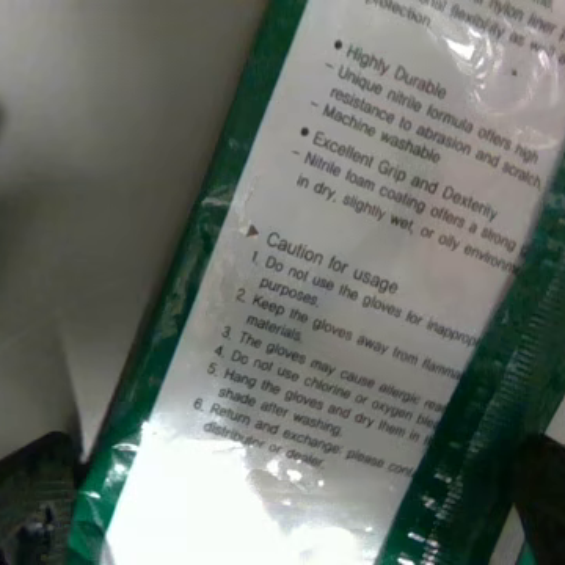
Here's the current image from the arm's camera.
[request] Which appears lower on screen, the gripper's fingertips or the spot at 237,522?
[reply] the spot at 237,522
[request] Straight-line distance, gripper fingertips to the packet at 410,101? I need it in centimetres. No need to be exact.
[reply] roughly 7 centimetres
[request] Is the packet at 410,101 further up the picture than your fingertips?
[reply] yes
